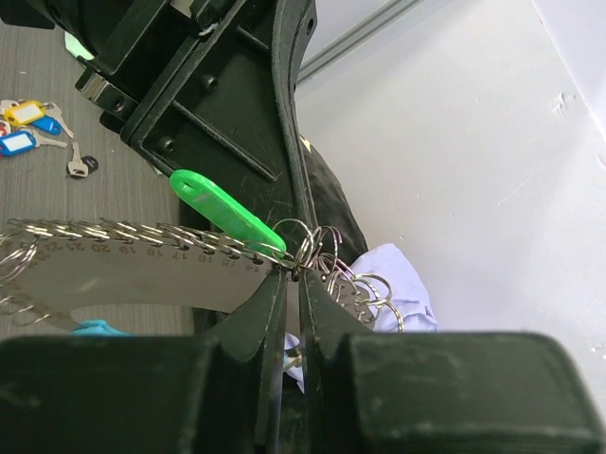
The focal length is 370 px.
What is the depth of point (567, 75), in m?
0.617
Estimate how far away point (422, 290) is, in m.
0.616
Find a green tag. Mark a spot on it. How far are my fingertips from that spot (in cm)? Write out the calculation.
Where the fingertips would meet: pixel (292, 275), depth: about 14.9 cm
Green tag: pixel (194, 188), depth: about 14.0 cm
Forward = object depth - fingertip depth = 14.0 - 14.9 = -0.9 cm
Right of the fingertips: about -3.7 cm
Down from the fingertips: about -3.4 cm
Distance = sqrt(forward^2 + right^2 + down^2) = sqrt((-0.9)^2 + (-3.7)^2 + (-3.4)^2) = 5.1 cm
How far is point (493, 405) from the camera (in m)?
0.031
